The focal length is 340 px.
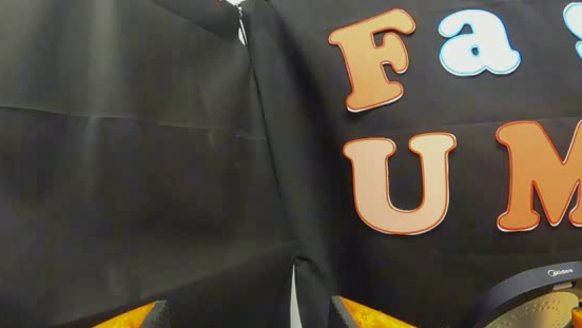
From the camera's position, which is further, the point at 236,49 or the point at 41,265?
the point at 236,49

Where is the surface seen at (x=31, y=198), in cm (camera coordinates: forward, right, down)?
(37.8, -37.1, 5.9)

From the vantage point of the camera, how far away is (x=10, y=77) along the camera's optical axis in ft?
1.208

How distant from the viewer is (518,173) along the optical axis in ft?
2.455

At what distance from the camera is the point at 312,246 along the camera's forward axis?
43.79 inches

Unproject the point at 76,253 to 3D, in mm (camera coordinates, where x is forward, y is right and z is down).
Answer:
(428, -327, 161)

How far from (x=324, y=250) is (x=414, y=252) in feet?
1.034

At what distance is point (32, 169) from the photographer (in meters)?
0.390

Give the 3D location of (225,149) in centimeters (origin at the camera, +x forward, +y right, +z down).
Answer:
(90.2, -17.9, -4.6)

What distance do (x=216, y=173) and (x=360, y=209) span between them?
462 mm

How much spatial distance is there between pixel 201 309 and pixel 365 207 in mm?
584

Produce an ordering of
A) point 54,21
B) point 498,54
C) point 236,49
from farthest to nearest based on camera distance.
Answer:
point 236,49 → point 498,54 → point 54,21

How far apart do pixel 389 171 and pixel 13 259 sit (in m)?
0.932

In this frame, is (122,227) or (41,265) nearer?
(41,265)

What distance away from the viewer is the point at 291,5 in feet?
3.681

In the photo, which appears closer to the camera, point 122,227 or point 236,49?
point 122,227

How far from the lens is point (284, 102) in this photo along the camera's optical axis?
3.730ft

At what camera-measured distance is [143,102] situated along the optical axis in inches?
25.63

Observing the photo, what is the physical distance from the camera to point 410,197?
93.3cm

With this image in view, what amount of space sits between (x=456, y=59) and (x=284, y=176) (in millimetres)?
696

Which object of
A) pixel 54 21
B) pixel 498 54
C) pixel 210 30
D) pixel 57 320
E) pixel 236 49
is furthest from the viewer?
pixel 236 49

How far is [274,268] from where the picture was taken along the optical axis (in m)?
0.991

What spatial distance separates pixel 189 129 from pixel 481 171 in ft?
2.532
